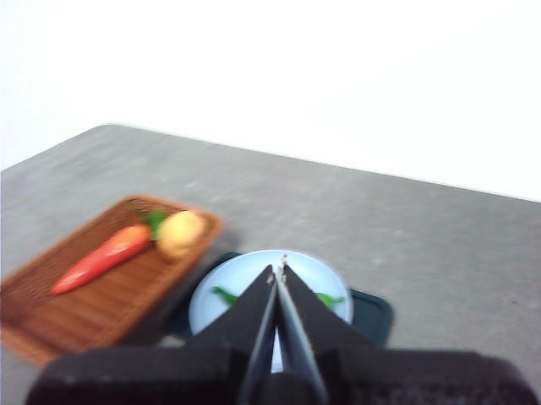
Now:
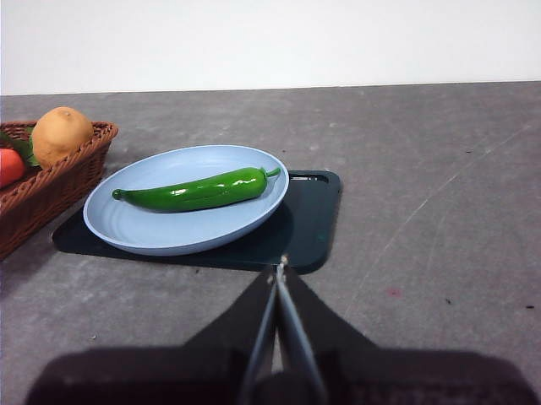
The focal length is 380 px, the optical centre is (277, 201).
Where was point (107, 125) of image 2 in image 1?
[213, 219]
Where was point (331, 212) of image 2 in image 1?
hidden
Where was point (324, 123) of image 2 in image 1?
[391, 229]
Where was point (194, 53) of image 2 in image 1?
[287, 128]
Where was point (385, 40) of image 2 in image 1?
[464, 151]
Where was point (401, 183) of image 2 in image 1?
[447, 327]
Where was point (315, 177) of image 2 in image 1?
[372, 303]
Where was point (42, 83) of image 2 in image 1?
[156, 125]
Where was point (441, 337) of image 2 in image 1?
out of view
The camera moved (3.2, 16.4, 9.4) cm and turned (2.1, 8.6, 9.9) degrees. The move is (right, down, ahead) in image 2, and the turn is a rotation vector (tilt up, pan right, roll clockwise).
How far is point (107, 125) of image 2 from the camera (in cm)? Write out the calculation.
Same point in image 1: (213, 219)
Lens distortion: small
With the camera's turn undone = (213, 219) rotated by (-2.1, -8.6, -9.9) degrees = (158, 250)
Shift in y = 250 − 125 = 125 px
Pixels from centre = 250 − 201 = 49 px
Depth = (focal length × move down − pixels from centre × move ahead) / shift = (380 × 16.4 − 49 × 9.4) / 125 = (6232 − 460.6) / 125 = 5771.4 / 125 = 46.2 cm
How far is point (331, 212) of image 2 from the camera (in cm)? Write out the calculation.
Same point in image 1: hidden, so can't triangulate
Depth ≈ 36.6 cm
